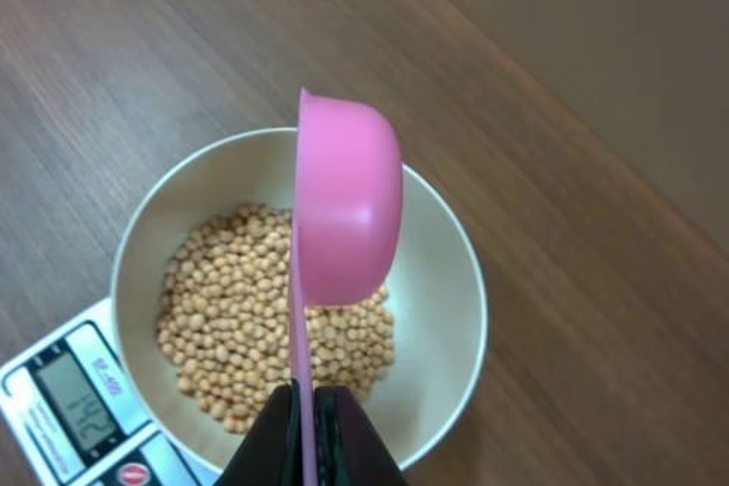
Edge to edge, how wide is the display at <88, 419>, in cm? Close to 2.0 cm.
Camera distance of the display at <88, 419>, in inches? Looks like 9.9 in.
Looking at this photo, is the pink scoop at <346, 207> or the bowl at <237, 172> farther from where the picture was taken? The more distant is the bowl.
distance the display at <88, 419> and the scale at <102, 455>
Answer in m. They're about 0.020 m apart.
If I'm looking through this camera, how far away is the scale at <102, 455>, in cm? It's about 24.6 cm away.
